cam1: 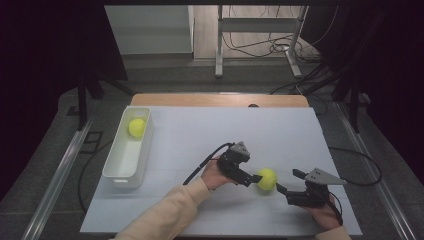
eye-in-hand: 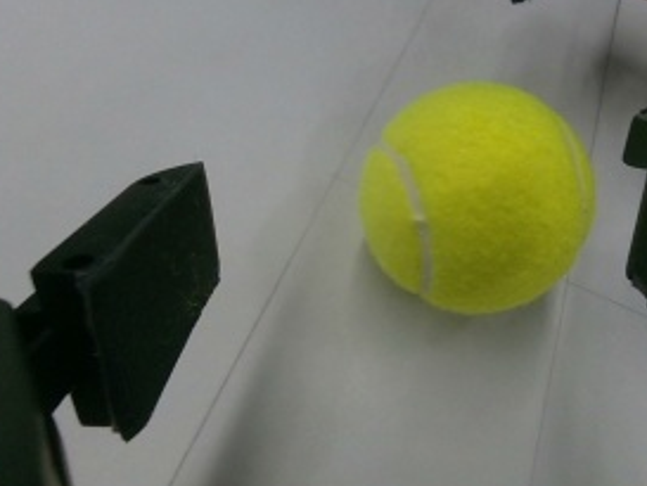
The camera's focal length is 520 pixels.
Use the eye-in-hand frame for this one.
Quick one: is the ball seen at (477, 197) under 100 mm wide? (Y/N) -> Y.
